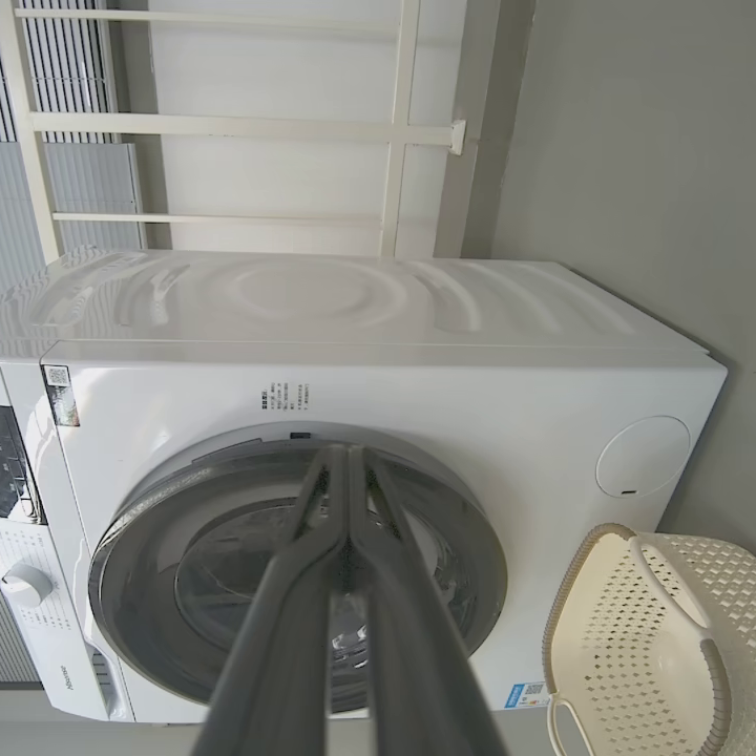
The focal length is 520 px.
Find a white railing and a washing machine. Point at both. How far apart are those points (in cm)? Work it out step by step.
White railing: pixel (36, 122), depth ≈ 100.5 cm
Washing machine: pixel (148, 386), depth ≈ 47.0 cm
Gap in the image plane ≈ 66.0 cm
Depth gap = 100.5 - 47.0 = 53.5 cm
Straight-line distance = sqrt(gap in the image plane^2 + depth gap^2) = sqrt(66.0^2 + 53.5^2) = 85.0 cm
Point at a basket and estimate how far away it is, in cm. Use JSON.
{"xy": [722, 680], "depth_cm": 35.8}
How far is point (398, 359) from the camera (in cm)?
48.1
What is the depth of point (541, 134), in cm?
95.4
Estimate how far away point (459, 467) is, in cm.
53.2
